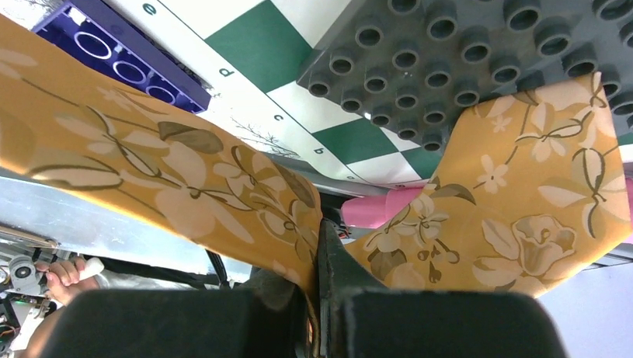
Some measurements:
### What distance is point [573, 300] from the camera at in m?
0.362

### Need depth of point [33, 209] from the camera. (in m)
0.417

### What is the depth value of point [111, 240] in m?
0.534

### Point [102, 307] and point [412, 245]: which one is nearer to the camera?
point [102, 307]

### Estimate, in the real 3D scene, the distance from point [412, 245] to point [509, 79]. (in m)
0.072

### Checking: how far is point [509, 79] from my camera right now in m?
0.120

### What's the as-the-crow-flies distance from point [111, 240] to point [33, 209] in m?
0.134

